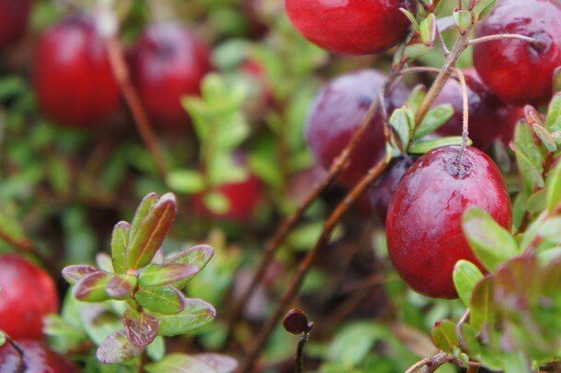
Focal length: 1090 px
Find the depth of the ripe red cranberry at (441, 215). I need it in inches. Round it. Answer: Close to 5 in.
